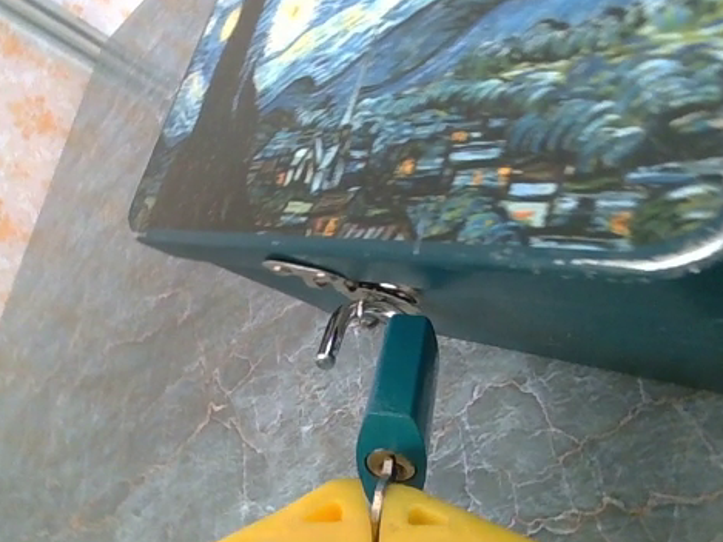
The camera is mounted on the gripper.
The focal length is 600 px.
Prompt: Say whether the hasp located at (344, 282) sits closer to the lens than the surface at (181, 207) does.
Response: yes

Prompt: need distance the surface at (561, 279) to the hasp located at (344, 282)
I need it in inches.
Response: 2.1

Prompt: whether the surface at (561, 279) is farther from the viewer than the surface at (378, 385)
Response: no

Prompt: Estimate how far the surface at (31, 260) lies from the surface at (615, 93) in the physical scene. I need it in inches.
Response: 24.9

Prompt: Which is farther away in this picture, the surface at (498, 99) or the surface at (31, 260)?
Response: surface at (31, 260)

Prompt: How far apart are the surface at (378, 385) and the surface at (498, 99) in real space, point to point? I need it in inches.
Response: 1.9

